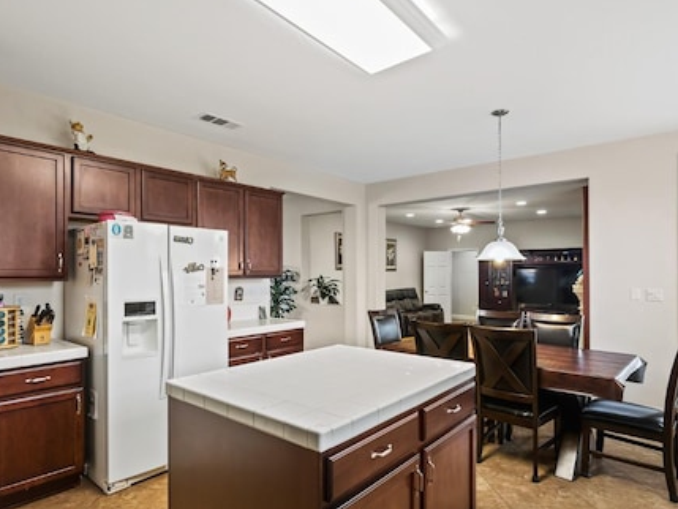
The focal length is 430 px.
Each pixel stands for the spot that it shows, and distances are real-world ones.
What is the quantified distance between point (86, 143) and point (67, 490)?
2315 millimetres

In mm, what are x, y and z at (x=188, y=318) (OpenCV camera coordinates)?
(-1056, 452, 2973)

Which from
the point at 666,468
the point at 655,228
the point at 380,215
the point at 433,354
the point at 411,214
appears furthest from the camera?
the point at 411,214

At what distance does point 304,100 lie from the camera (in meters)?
3.14

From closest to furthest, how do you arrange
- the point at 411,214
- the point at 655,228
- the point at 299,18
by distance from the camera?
the point at 299,18, the point at 655,228, the point at 411,214

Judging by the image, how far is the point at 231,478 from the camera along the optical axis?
1.43 metres

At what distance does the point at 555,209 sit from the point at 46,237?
25.4 ft

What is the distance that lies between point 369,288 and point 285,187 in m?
1.91

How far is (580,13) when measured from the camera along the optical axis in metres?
2.15

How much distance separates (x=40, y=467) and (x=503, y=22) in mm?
3518

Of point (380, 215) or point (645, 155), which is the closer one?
point (645, 155)

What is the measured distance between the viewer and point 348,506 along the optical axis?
4.23ft

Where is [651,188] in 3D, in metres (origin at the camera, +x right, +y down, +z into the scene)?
(2.80, -0.58, 4.01)

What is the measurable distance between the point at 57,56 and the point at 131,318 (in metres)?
1.59

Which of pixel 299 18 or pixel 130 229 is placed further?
pixel 130 229

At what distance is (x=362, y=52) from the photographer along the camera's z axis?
7.92ft

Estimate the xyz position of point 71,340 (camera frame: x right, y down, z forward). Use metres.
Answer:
(-1.87, 0.60, 2.93)

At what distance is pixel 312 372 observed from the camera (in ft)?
6.46

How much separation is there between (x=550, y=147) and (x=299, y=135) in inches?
98.5

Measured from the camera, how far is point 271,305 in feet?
17.1

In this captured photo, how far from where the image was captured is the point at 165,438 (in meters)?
2.81

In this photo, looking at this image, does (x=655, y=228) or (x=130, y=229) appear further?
(x=655, y=228)

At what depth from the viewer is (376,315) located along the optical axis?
415 cm
